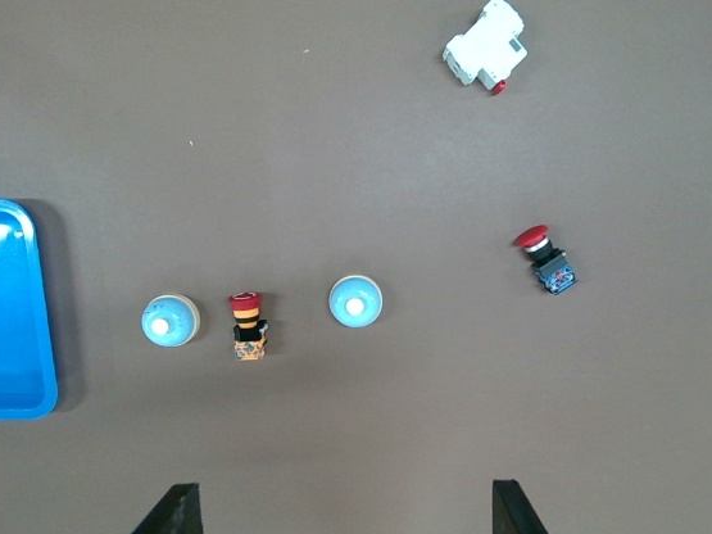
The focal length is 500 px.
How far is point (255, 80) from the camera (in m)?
0.56
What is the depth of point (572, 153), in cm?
57.4
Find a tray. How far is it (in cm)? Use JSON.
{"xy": [9, 356], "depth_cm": 61.5}
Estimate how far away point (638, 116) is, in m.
0.57
